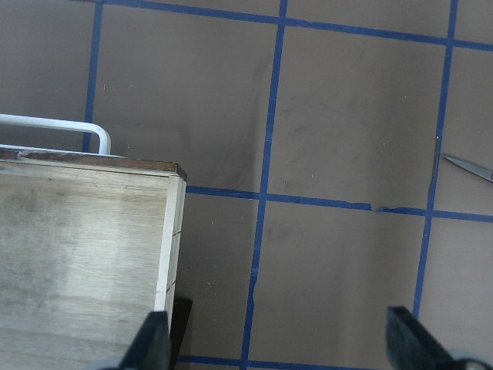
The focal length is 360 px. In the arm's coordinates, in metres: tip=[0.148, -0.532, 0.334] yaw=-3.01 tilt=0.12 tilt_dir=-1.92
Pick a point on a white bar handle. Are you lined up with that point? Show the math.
White bar handle: at (5, 119)
Where the gripper would land: (246, 228)
Gap right in the picture ≈ -0.232 m
Gap up in the picture ≈ 0.129 m
Picture right, in the arm's axes = (cos(yaw), sin(yaw)) = (cos(-3.01), sin(-3.01)) = (-0.991, -0.131)
Picture up, in the arm's axes = (-sin(yaw), cos(yaw)) = (0.131, -0.991)
Move = gap right × picture right + gap up × picture up = -0.232 × (-0.991, -0.131) + 0.129 × (0.131, -0.991) = (0.247, -0.097) m
New position = tip + move = (0.148, -0.532) + (0.247, -0.097) = (0.395, -0.629) m
Length of the move = √(0.247² + (-0.097)²) = 0.265 m
Lined up (within 0.02 m)? 0.265 ≥ 0.02, so no
